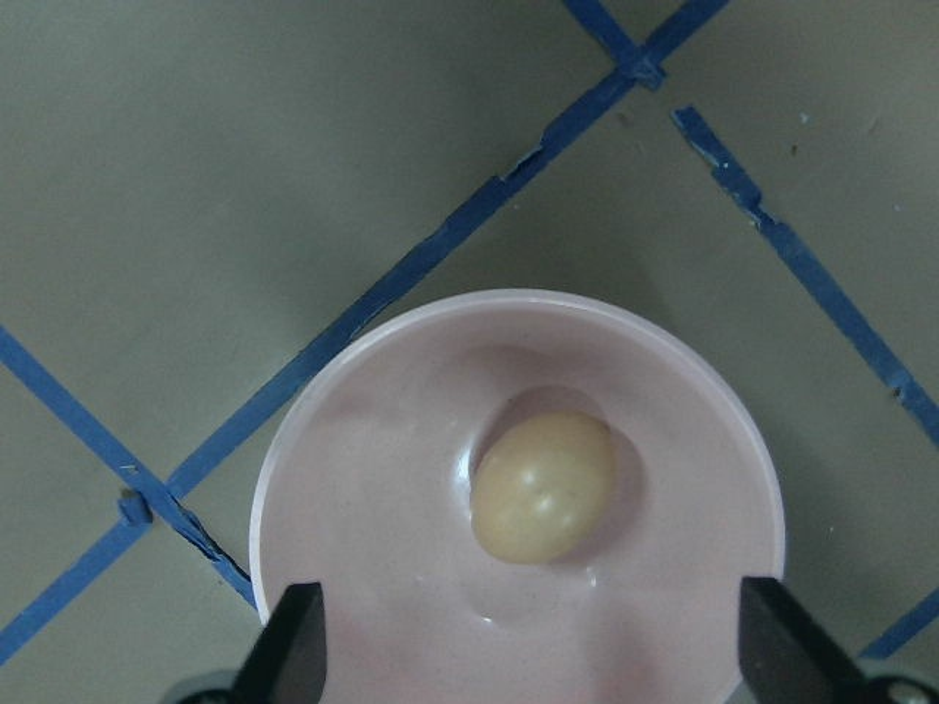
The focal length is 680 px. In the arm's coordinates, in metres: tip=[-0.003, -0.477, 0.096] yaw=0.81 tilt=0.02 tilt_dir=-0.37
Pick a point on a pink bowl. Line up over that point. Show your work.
Pink bowl: pixel (360, 512)
Where the gripper would land: (510, 507)
Gap right in the picture ≈ -0.052 m
Gap up in the picture ≈ -0.005 m
Picture right, in the arm's axes = (cos(yaw), sin(yaw)) = (cos(0.81), sin(0.81)) = (0.689, 0.724)
Picture up, in the arm's axes = (-sin(yaw), cos(yaw)) = (-0.724, 0.689)
Move = gap right × picture right + gap up × picture up = -0.052 × (0.689, 0.724) + (-0.005) × (-0.724, 0.689) = (-0.032, -0.041) m
Goal = tip + move = (-0.003, -0.477) + (-0.032, -0.041) = (-0.035, -0.518) m
Length of the move = √((-0.032)² + (-0.041)²) = 0.052 m
Lined up before moving (within 0.02 m)? 0.052 ≥ 0.02, so no
